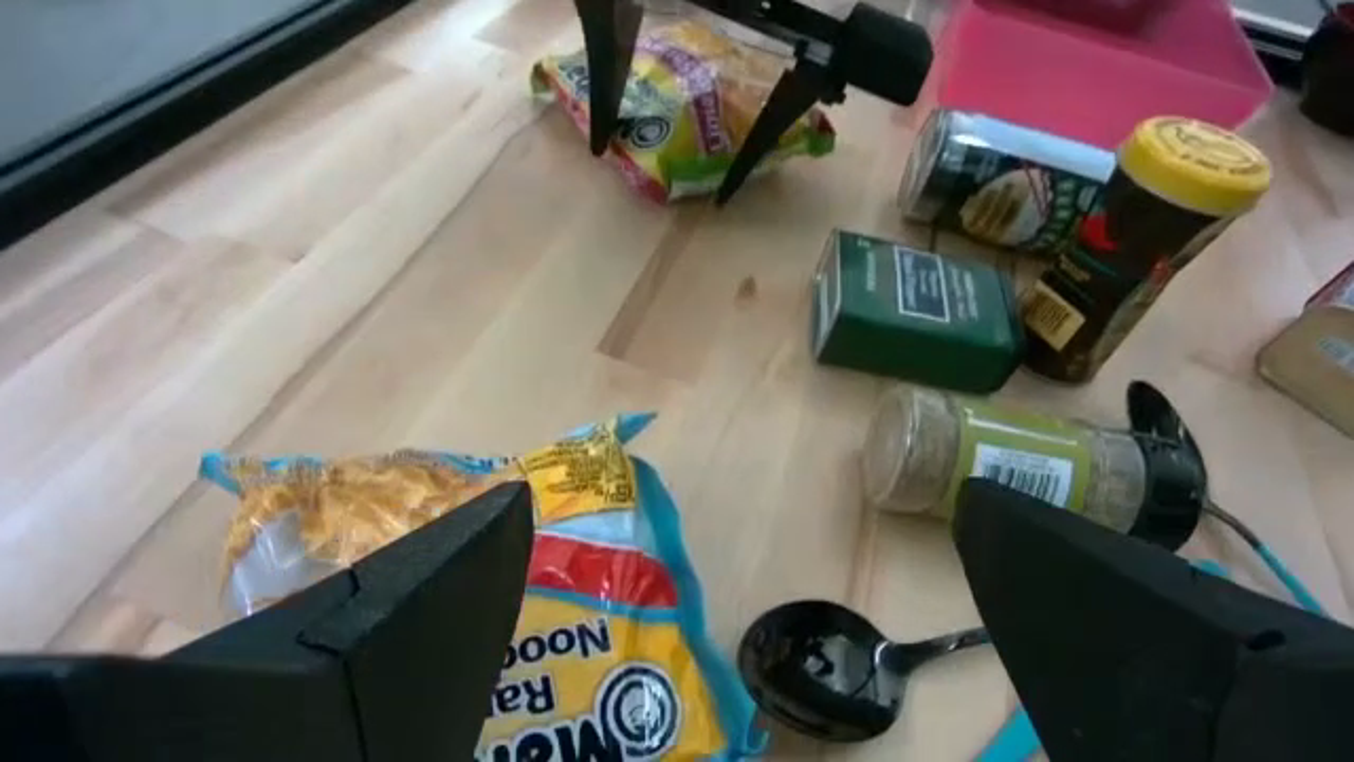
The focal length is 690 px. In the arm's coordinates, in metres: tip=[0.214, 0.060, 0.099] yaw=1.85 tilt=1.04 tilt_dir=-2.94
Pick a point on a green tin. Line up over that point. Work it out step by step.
Green tin: pixel (912, 314)
Spot straight below the gripper: (677, 672)
Error right in the picture ≈ 0.095 m
Error up in the picture ≈ 0.143 m
Picture right, in the arm's axes = (cos(yaw), sin(yaw)) = (cos(1.85), sin(1.85)) = (-0.276, 0.961)
Picture up, in the arm's axes = (-sin(yaw), cos(yaw)) = (-0.961, -0.276)
Move = error right * picture right + error up * picture up = 0.095 * (-0.276, 0.961) + 0.143 * (-0.961, -0.276) = (-0.164, 0.052) m
Goal = tip + move = (0.214, 0.060) + (-0.164, 0.052) = (0.050, 0.112) m
Distance to move = sqrt((-0.164)^2 + 0.052^2) = 0.172 m
Lined up to begin with (within 0.02 m)? 0.172 >= 0.02, so no
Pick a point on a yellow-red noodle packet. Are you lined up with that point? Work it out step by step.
Yellow-red noodle packet: pixel (597, 619)
Spot straight below the gripper: (677, 672)
Error right in the picture ≈ -0.021 m
Error up in the picture ≈ 0.009 m
Picture right, in the arm's axes = (cos(yaw), sin(yaw)) = (cos(1.85), sin(1.85)) = (-0.276, 0.961)
Picture up, in the arm's axes = (-sin(yaw), cos(yaw)) = (-0.961, -0.276)
Move = error right * picture right + error up * picture up = -0.021 * (-0.276, 0.961) + 0.009 * (-0.961, -0.276) = (-0.003, -0.023) m
Goal = tip + move = (0.214, 0.060) + (-0.003, -0.023) = (0.211, 0.037) m
Distance to move = sqrt((-0.003)^2 + (-0.023)^2) = 0.023 m
Lined up (within 0.02 m)? 0.023 >= 0.02, so no
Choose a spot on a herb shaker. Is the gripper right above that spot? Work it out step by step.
Herb shaker: pixel (1016, 466)
Spot straight below the gripper: (677, 672)
Error right in the picture ≈ 0.111 m
Error up in the picture ≈ 0.067 m
Picture right, in the arm's axes = (cos(yaw), sin(yaw)) = (cos(1.85), sin(1.85)) = (-0.276, 0.961)
Picture up, in the arm's axes = (-sin(yaw), cos(yaw)) = (-0.961, -0.276)
Move = error right * picture right + error up * picture up = 0.111 * (-0.276, 0.961) + 0.067 * (-0.961, -0.276) = (-0.095, 0.088) m
Goal = tip + move = (0.214, 0.060) + (-0.095, 0.088) = (0.119, 0.148) m
Distance to move = sqrt((-0.095)^2 + 0.088^2) = 0.129 m
Lined up (within 0.02 m)? 0.129 >= 0.02, so no
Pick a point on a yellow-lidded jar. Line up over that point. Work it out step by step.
Yellow-lidded jar: pixel (1145, 233)
Spot straight below the gripper: (677, 672)
Error right in the picture ≈ 0.167 m
Error up in the picture ≈ 0.148 m
Picture right, in the arm's axes = (cos(yaw), sin(yaw)) = (cos(1.85), sin(1.85)) = (-0.276, 0.961)
Picture up, in the arm's axes = (-sin(yaw), cos(yaw)) = (-0.961, -0.276)
Move = error right * picture right + error up * picture up = 0.167 * (-0.276, 0.961) + 0.148 * (-0.961, -0.276) = (-0.188, 0.120) m
Goal = tip + move = (0.214, 0.060) + (-0.188, 0.120) = (0.026, 0.180) m
Distance to move = sqrt((-0.188)^2 + 0.120^2) = 0.223 m
Lined up to begin with (within 0.02 m)? 0.223 >= 0.02, so no
